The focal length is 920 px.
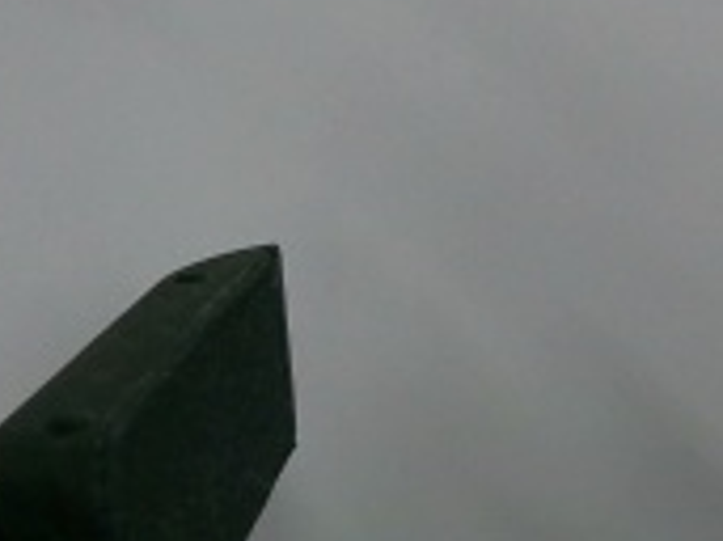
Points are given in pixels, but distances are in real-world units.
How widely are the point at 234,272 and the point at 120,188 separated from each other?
1.97 inches

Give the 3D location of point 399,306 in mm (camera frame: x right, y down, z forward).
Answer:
(6, 5, 132)

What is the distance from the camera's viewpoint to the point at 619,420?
0.127 metres

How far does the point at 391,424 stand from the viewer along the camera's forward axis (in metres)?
0.125

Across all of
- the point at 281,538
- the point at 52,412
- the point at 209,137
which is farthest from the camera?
the point at 209,137

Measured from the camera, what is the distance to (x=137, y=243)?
0.133 m

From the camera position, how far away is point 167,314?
8.5 cm

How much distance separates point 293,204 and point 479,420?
0.134 ft

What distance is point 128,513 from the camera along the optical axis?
0.231ft

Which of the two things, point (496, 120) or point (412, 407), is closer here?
point (412, 407)

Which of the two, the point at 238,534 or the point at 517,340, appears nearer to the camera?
the point at 238,534

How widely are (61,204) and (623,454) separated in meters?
0.084

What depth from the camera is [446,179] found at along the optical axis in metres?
0.141

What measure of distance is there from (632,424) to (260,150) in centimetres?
6.7

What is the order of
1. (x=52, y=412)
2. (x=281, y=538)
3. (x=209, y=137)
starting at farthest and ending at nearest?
(x=209, y=137)
(x=281, y=538)
(x=52, y=412)

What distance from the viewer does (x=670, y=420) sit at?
5.02 inches

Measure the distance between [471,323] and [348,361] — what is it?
18 millimetres

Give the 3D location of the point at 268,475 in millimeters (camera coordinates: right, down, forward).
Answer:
(-10, 25, 116)

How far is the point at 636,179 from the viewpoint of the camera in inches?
5.69

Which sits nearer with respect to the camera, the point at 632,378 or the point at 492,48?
the point at 632,378

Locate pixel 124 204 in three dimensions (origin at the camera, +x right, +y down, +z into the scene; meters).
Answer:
(-0.031, -0.009, 0.135)

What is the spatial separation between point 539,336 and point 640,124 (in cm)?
4.4

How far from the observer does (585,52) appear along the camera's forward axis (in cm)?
15.4
